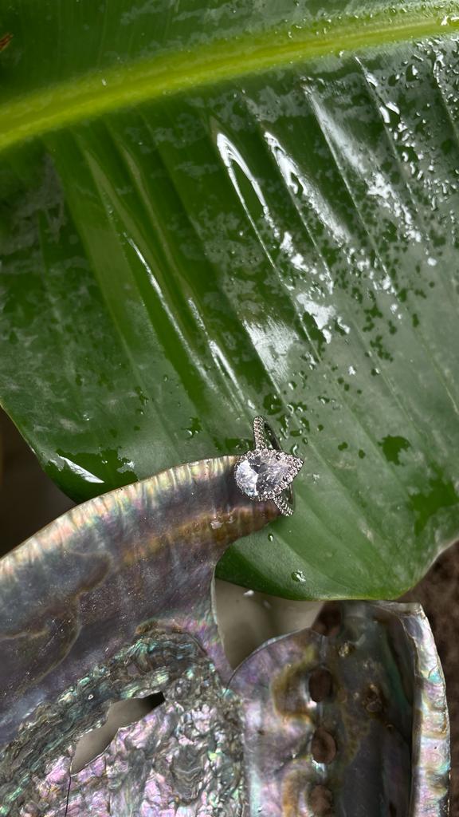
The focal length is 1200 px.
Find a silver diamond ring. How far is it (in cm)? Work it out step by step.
Position in the image: (267, 470)
Opposite edges: (255, 417), (284, 515)
Span in pixels = sqrt((284 - 255)^2 + (515 - 417)^2) = 102 px
Real span: about 1.9 cm
Distance from the camera = focal length * real span / span in pixels = 1200 * 1.9 / 102 = 22.4 cm
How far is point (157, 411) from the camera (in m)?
0.225
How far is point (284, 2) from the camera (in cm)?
21.8
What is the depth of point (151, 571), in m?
0.216
